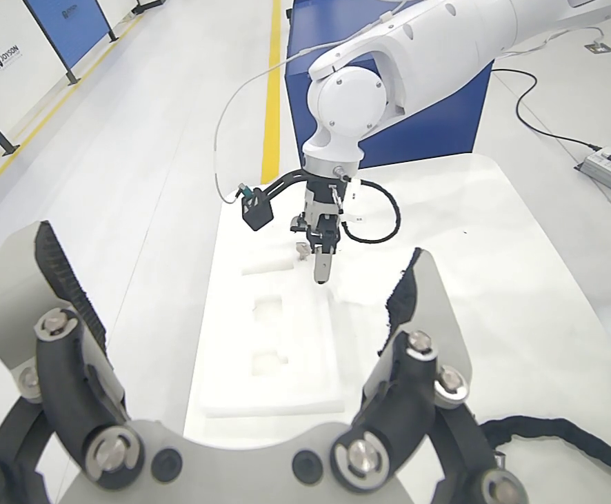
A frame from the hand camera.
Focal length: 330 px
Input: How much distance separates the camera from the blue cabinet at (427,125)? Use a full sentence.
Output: The camera sees the blue cabinet at (427,125) at a depth of 0.78m.
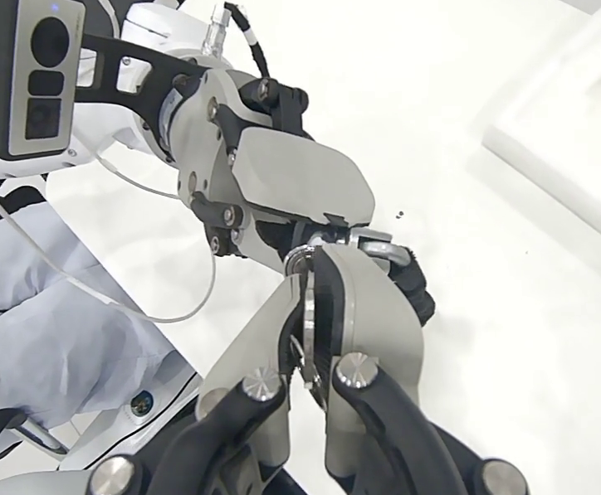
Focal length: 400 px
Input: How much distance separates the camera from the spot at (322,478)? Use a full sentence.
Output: The camera sees the spot at (322,478) at a depth of 0.40m.
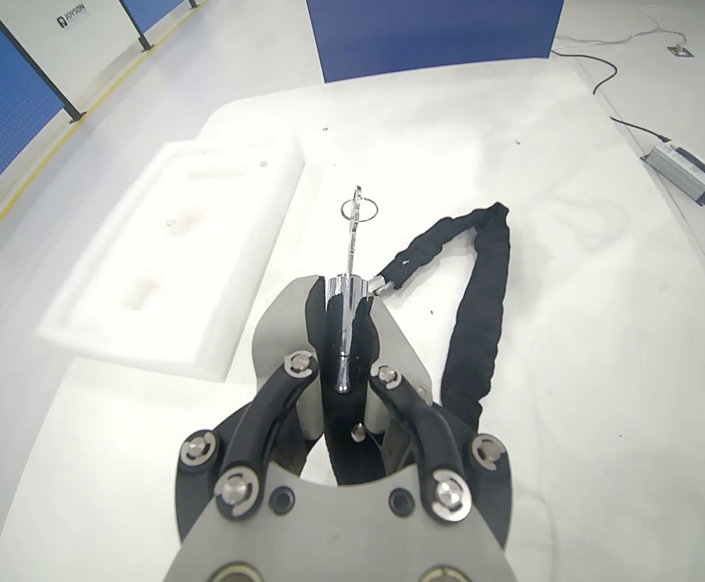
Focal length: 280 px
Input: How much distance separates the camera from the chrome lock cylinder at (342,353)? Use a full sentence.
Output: The camera sees the chrome lock cylinder at (342,353) at a depth of 0.11m.
